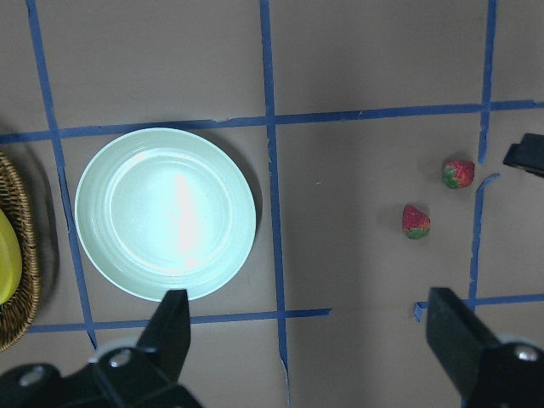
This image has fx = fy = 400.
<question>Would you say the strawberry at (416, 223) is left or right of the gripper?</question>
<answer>To reach the strawberry at (416, 223), the hand has to go right.</answer>
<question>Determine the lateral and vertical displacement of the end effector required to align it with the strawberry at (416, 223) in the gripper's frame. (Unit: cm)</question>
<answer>To center the strawberry at (416, 223) on the tool axis, the gripper moves 13.6 centimetres right and 4.3 centimetres down.</answer>
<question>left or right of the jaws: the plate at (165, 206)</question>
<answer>To grasp the plate at (165, 206), the jaws have to slide left.</answer>
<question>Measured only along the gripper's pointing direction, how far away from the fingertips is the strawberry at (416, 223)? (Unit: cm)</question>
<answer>Along where the gripper points, the separation between its tips and the strawberry at (416, 223) is 28.4 centimetres.</answer>
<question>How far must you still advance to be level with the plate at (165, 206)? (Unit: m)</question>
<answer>The forward offset of the plate at (165, 206) from the gripper's fingertips along the gripper's pointing direction is 0.289 metres.</answer>
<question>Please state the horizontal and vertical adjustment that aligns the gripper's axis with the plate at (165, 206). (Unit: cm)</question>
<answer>To center the plate at (165, 206) on the tool axis, the gripper moves 14.7 centimetres left and 2.6 centimetres down.</answer>
